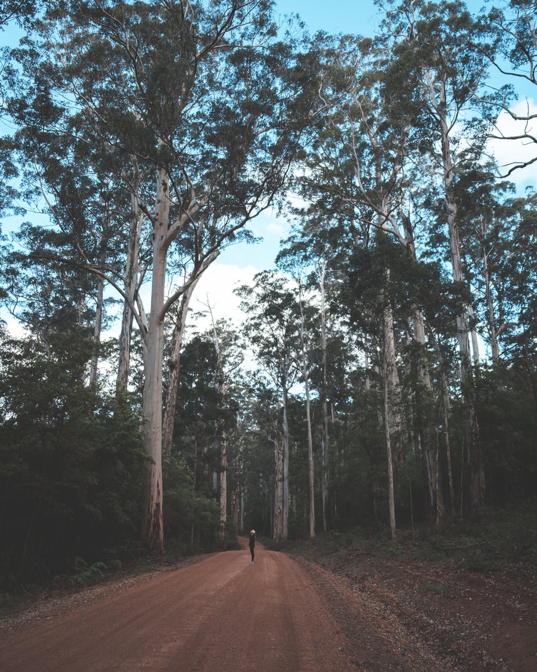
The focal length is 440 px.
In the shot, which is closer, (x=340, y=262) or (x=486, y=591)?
(x=486, y=591)

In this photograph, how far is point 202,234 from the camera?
16.1 meters

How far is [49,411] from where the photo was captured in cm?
878

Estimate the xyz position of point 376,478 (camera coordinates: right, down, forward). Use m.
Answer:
(4.52, 5.99, 18.62)

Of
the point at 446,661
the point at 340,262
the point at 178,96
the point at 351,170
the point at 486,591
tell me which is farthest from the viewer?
the point at 340,262

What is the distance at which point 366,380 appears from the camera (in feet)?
108

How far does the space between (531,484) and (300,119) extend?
14.0m

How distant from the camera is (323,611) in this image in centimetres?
658

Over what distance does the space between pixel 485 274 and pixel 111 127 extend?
20452 millimetres

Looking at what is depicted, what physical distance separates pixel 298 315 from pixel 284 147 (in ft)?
47.1

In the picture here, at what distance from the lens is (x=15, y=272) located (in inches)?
650

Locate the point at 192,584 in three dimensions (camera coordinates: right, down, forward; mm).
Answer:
(-1470, 4790, 8570)

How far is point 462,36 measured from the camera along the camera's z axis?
51.8ft

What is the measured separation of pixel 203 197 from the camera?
49.7ft

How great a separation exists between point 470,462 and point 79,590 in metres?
11.6

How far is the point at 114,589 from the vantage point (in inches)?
323

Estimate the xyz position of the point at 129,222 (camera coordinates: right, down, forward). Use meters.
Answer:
(-5.97, -4.90, 19.11)

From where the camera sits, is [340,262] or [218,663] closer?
[218,663]

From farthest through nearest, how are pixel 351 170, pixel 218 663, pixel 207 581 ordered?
pixel 351 170 → pixel 207 581 → pixel 218 663

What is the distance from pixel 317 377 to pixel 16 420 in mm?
21577

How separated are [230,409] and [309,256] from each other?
10485 millimetres

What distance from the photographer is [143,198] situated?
57.3 ft

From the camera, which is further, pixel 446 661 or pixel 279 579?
pixel 279 579
